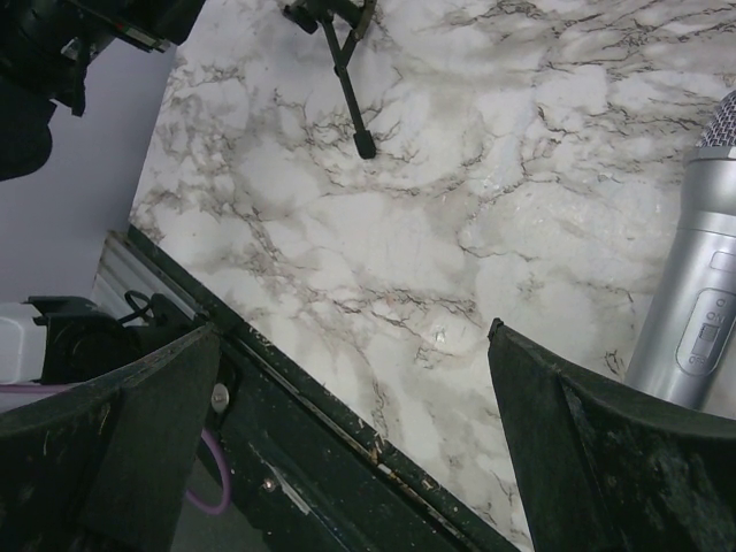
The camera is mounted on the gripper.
The distance from the camera to the grey microphone is 19.2 centimetres.
The lateral correction needed for the grey microphone is to the right.
